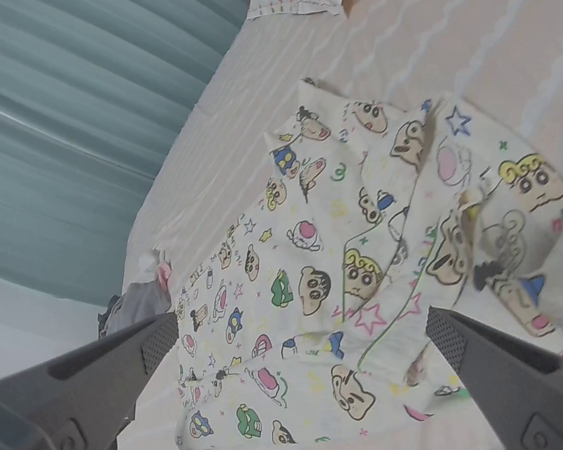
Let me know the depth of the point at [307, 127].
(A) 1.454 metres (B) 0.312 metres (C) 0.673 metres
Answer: (B) 0.312 metres
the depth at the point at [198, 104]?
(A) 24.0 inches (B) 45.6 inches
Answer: (B) 45.6 inches
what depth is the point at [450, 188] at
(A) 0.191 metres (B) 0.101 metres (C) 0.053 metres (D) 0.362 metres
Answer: (A) 0.191 metres
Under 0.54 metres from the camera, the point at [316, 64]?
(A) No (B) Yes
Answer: (B) Yes
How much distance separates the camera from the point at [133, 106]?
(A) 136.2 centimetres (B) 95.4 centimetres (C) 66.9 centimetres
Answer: (A) 136.2 centimetres
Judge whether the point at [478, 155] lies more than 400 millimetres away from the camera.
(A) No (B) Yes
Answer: (A) No
